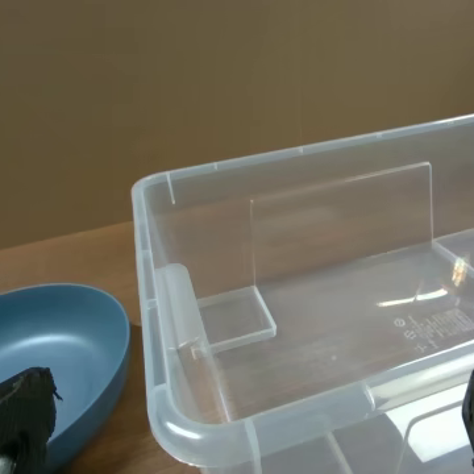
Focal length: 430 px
Operator: how far left-right is the container at (368, 263) relative to the hand
Robot: right: 11.1cm
Operator: how far do I still have to push forward to be even with the container at (368, 263)
Robot: 32.2cm
Operator: Does the blue bowl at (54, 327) lie left or right of the jaws?
Robot: left
Operator: How far to go forward till I'm level with the blue bowl?
Robot: 24.3cm
